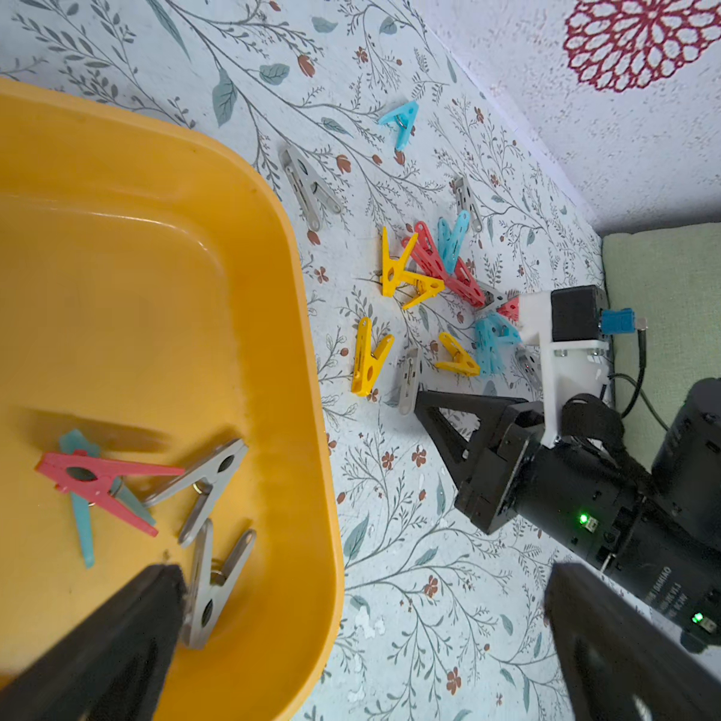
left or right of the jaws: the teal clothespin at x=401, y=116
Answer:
right
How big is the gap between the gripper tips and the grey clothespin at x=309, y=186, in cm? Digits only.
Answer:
26.3
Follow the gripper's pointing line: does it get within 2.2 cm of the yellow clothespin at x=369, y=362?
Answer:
nope
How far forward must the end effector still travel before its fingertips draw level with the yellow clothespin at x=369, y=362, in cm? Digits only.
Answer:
20.7
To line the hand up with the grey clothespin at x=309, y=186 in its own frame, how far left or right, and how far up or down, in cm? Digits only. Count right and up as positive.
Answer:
[-4.7, 6.0]
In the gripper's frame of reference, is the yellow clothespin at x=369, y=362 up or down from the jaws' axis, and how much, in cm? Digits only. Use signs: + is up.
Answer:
-5.2
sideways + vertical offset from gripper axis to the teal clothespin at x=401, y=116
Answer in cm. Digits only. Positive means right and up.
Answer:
[2.6, 10.7]
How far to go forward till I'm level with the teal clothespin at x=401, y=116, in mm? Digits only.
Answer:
375
